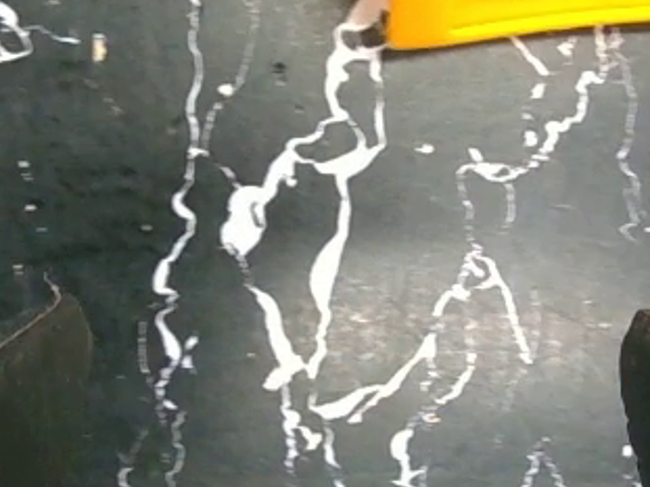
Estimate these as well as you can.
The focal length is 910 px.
What's the distance to point (256,279) from the camera position (m)? Return JSON.
Answer:
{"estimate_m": 0.271}
How much is the distance from point (5,61) to point (122,212) (m)? Return JSON.
Answer:
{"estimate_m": 0.053}
closer to camera: point (538,172) or point (406,5)? Return JSON.
Answer:
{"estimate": "point (406,5)"}
How far is point (86,439) from where the picture was taken (m)? Return JSON.
Answer:
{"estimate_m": 0.275}
How far away does point (5,61) sit from the point where this was shot (m)? Return JSON.
Answer:
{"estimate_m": 0.254}
Say the depth of point (189,245). Use m. Return JSON.
Answer:
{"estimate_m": 0.267}
depth of point (122,212)
Use m. Return JSON.
Answer:
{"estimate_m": 0.264}
